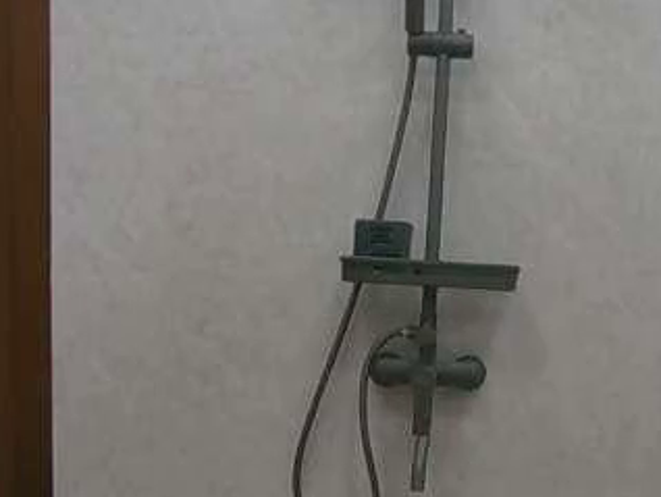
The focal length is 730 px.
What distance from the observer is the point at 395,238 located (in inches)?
46.69

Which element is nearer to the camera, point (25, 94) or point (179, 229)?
point (25, 94)

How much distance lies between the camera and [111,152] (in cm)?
135.9

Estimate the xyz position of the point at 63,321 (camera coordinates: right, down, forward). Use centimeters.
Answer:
(-46.3, 13.4, 135.0)

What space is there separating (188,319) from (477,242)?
52.4 centimetres

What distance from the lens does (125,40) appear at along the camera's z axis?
4.486 ft

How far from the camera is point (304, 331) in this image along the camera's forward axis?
1.292 metres

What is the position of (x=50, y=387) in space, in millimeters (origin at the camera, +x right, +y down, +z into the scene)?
(-231, 119, 634)

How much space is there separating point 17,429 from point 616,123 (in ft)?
3.404

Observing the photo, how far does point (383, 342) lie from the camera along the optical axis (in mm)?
1225

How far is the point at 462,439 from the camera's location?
1240mm

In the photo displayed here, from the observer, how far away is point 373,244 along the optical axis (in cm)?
118.0

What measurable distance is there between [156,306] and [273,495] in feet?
1.288

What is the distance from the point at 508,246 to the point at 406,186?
20.5cm

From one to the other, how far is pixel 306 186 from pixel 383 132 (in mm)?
162

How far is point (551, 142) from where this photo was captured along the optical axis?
1.250 m

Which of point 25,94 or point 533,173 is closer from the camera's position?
point 25,94

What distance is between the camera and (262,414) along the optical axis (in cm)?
129.2

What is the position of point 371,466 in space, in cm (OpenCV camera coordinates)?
(6.9, 36.8, 119.6)

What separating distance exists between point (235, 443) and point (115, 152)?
54.9cm
